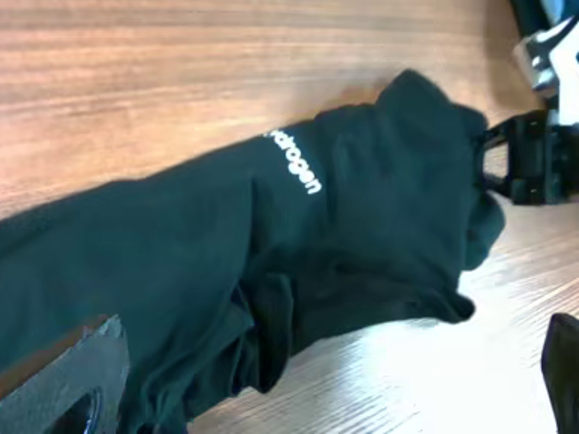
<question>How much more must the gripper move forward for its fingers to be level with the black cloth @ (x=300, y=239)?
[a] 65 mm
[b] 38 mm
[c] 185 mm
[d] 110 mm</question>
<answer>[c] 185 mm</answer>
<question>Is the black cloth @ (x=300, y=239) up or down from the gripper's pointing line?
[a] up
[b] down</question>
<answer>[b] down</answer>
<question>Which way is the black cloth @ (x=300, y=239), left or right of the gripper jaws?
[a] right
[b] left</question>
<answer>[b] left</answer>
